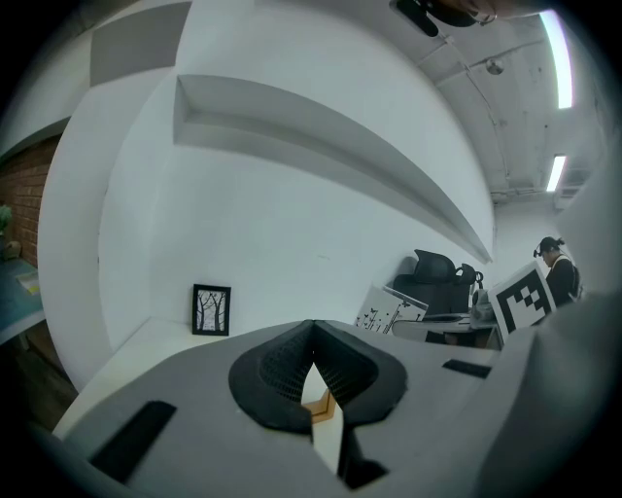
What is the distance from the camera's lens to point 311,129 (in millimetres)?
437

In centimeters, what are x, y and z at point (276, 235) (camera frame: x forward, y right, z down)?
(46.0, -11.5, -4.0)

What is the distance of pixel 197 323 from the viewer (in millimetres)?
337

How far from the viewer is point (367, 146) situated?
472 mm

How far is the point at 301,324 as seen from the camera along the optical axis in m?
0.100

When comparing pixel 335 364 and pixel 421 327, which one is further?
pixel 421 327

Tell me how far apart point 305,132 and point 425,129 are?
2.210 feet

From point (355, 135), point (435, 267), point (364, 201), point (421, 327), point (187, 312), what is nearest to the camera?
point (421, 327)

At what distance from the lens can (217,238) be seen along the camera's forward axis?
0.390m

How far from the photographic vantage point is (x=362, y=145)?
18.61 inches

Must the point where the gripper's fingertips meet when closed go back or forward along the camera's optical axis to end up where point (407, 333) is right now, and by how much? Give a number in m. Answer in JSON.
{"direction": "forward", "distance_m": 0.041}

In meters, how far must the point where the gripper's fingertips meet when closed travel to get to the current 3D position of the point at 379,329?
0.140

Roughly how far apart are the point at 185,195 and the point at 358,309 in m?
0.768

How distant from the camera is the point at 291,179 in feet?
1.531

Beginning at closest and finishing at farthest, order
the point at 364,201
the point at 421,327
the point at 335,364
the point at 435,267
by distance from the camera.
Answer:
the point at 335,364 → the point at 421,327 → the point at 364,201 → the point at 435,267

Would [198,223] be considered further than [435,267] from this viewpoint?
No

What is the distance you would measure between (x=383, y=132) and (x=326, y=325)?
0.608 m

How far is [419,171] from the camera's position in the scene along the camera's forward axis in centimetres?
52.8

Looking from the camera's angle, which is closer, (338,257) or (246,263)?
(246,263)

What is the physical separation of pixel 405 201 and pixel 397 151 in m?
0.339

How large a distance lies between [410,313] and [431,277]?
73.3cm

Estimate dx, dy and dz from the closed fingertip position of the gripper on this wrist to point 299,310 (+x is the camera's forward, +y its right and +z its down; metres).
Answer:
(0.391, -0.054, 0.171)

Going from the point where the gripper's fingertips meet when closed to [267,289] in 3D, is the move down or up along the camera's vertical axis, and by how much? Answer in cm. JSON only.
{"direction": "down", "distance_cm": 8.0}

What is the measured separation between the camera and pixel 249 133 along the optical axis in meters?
0.398

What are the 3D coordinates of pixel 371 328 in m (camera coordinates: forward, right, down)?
(0.199, 0.090, 0.122)

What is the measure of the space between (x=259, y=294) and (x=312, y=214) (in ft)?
1.050

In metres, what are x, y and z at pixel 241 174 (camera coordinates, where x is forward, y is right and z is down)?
(0.404, -0.221, -0.230)
